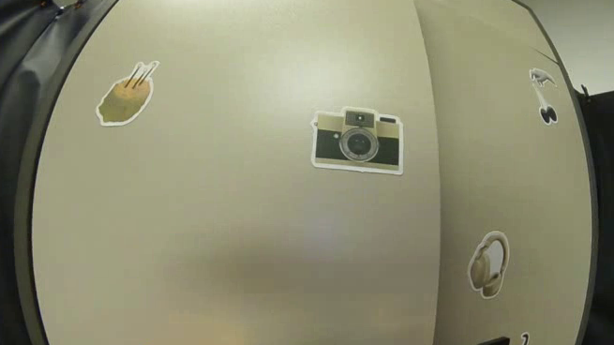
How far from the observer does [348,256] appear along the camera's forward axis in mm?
150

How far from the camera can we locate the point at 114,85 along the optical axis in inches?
6.72

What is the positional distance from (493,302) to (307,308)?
0.553 ft

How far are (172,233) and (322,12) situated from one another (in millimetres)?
199

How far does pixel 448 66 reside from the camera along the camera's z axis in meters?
0.241

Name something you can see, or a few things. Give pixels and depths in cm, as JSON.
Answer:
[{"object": "pale shoe cabinet", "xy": [259, 263], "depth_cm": 14.5}]

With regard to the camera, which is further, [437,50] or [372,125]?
[437,50]

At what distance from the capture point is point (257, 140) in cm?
16.4

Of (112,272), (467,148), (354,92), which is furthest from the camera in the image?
(467,148)

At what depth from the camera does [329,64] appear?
18.3cm

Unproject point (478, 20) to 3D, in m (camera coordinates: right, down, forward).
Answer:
(0.193, -0.223, 0.275)

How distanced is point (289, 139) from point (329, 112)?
30 millimetres

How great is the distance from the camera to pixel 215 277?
142mm

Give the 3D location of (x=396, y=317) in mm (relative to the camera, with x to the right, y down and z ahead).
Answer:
(50, 90, 141)

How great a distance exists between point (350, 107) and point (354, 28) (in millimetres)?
81

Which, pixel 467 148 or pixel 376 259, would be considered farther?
pixel 467 148

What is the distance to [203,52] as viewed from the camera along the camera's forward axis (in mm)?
180

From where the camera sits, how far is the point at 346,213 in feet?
0.512
